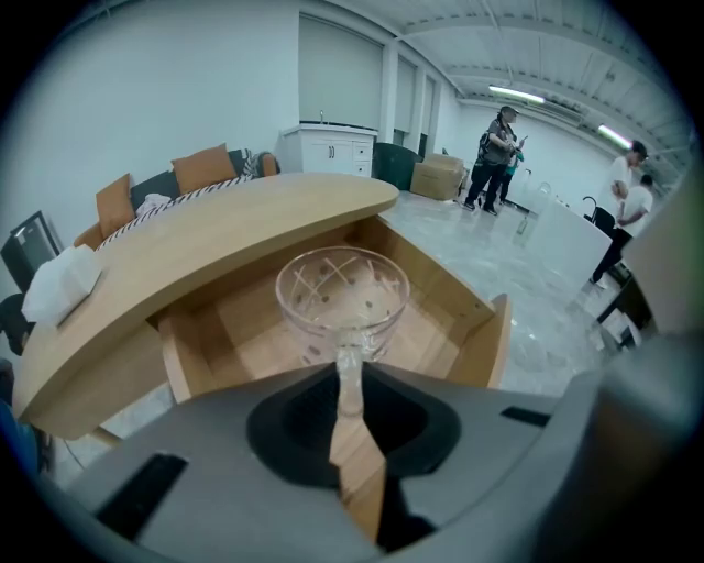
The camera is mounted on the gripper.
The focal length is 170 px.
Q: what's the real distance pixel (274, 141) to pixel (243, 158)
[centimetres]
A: approx. 41.5 cm
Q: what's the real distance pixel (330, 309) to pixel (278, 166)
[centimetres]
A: approx. 148.5 cm
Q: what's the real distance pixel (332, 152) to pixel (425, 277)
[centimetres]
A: approx. 185.3 cm
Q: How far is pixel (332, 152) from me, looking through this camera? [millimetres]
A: approx. 1487 mm
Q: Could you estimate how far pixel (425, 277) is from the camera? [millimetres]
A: approx. 264 mm
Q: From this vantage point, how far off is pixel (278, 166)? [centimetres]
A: approx. 113.1 cm
